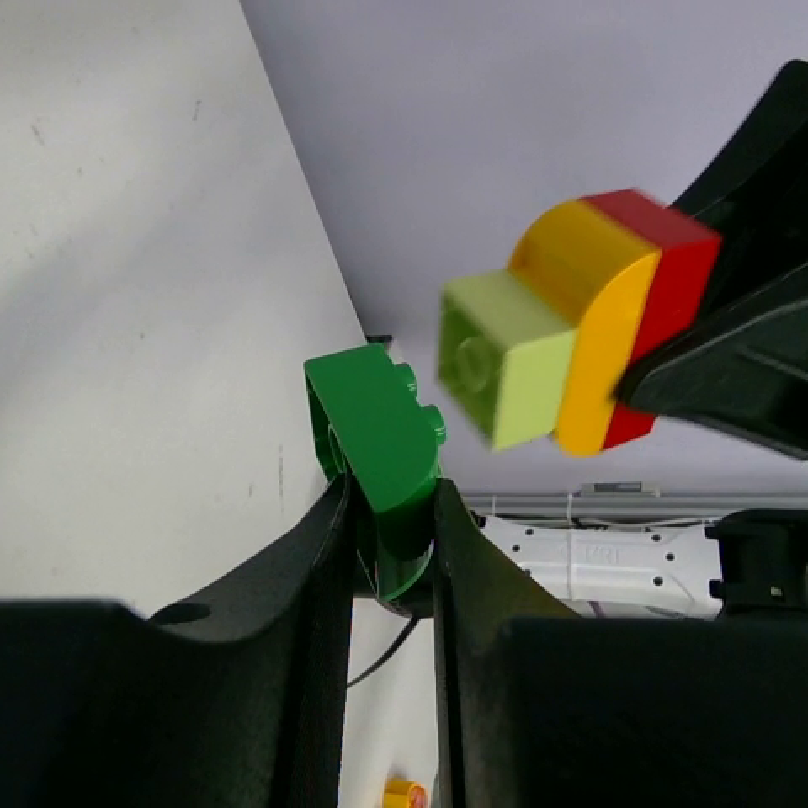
Q1. For a 5 cm opening, is the green end brick @ (504,344) narrow enough?
A1. yes

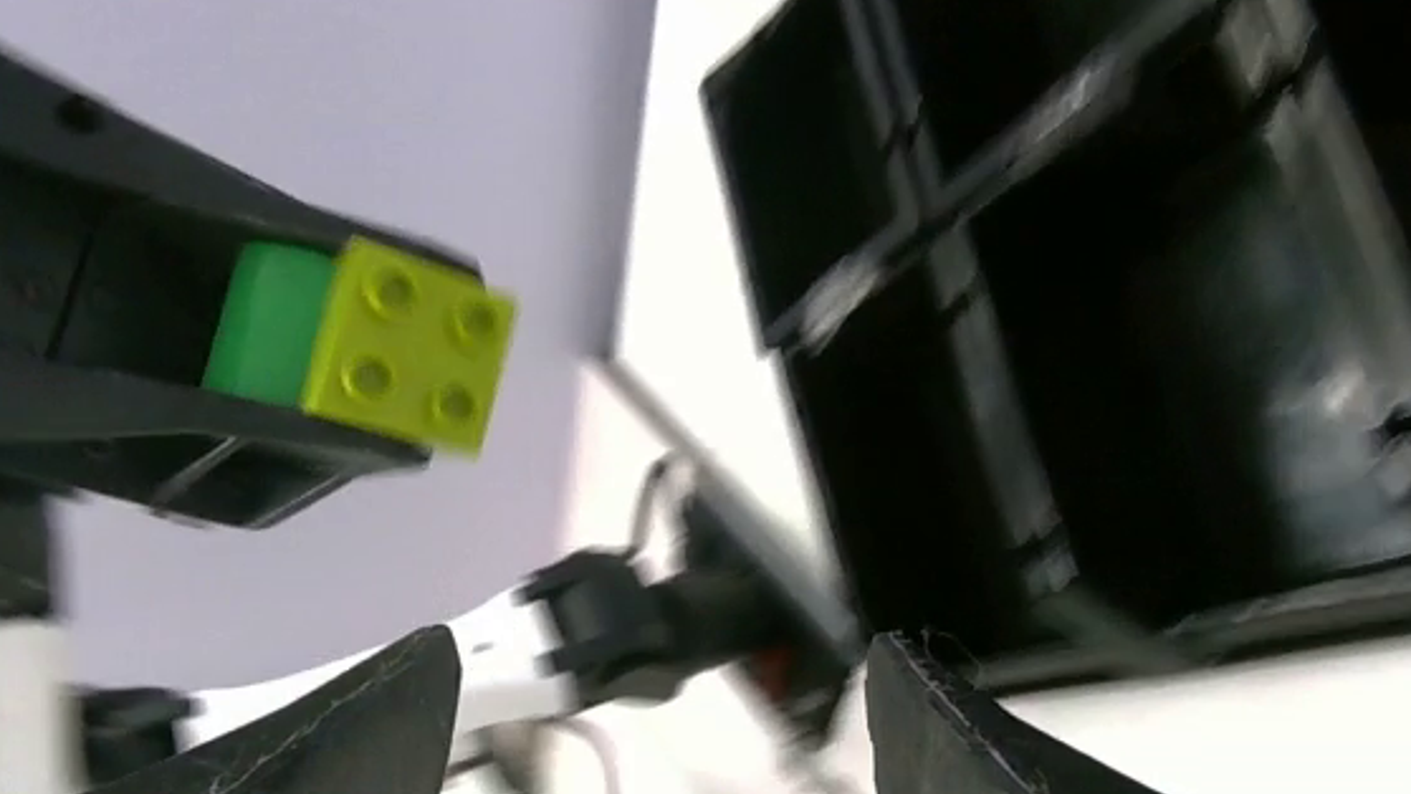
Q2. For a 5 cm opening, is the yellow-green lego narrow enough?
A2. yes

